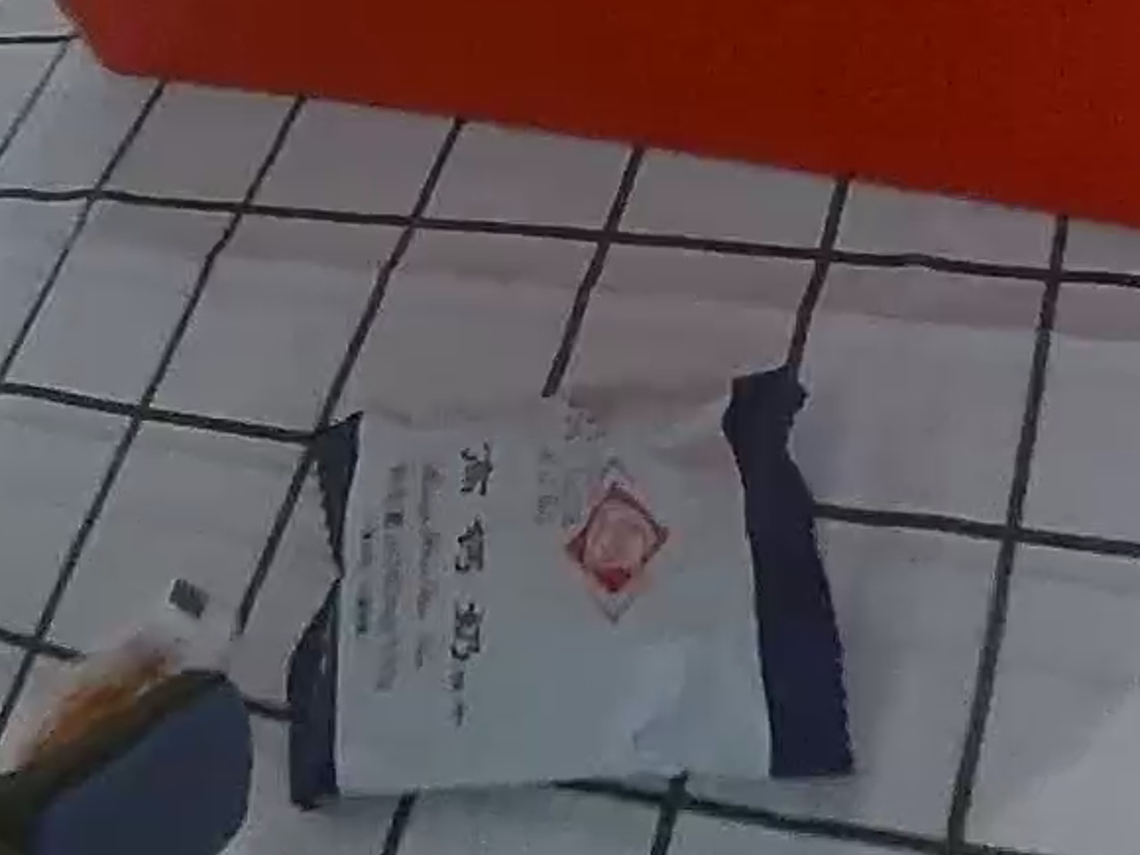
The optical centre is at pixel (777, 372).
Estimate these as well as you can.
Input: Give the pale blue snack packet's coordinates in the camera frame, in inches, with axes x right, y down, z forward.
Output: (-0.9, 1.4, 7.8)
